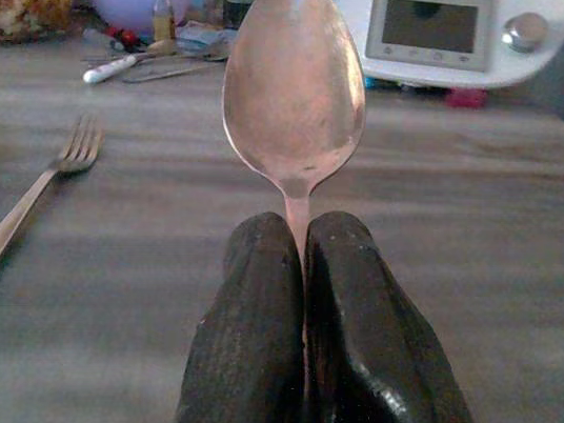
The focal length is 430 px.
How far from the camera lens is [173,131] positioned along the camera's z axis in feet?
1.007

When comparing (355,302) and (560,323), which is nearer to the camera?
(355,302)

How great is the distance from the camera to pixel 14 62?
418 millimetres

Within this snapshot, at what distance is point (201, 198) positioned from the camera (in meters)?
0.231

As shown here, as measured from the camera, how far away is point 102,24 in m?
0.554

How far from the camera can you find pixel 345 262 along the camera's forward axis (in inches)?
2.90

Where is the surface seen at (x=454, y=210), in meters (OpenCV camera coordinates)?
(0.099, 0.000, 0.247)

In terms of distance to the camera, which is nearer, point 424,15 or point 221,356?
point 221,356

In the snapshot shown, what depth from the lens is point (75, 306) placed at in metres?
0.157

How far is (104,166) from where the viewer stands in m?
0.250

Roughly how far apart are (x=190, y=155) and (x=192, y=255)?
0.339ft

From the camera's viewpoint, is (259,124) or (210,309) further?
(259,124)

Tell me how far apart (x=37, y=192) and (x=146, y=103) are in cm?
16.7

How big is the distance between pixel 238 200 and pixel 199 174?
37mm

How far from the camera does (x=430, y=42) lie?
0.427 metres

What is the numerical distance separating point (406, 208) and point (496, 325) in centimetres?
8.7

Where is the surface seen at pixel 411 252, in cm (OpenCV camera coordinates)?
(6.3, 2.0, 20.8)
